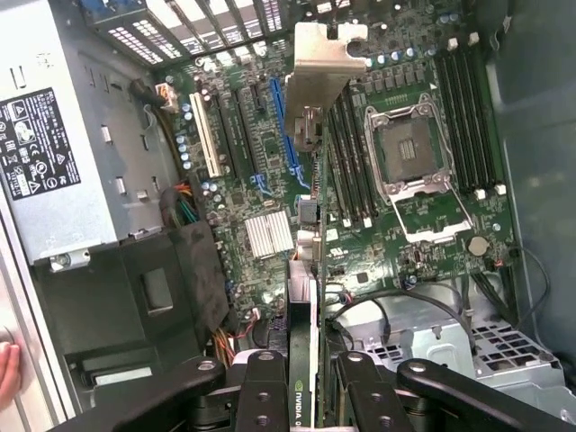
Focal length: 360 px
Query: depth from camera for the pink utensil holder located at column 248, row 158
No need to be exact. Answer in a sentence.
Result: I don't see a pink utensil holder.
Query: How far off is the gpu from whoever took this picture? No need to be exact. Tell me briefly.
Result: Roughly 13 centimetres.
Query: Can you tell how far the motherboard located at column 261, row 234 is from the camera? No need to be exact. Answer in a sentence.
Result: The depth is 37 centimetres.
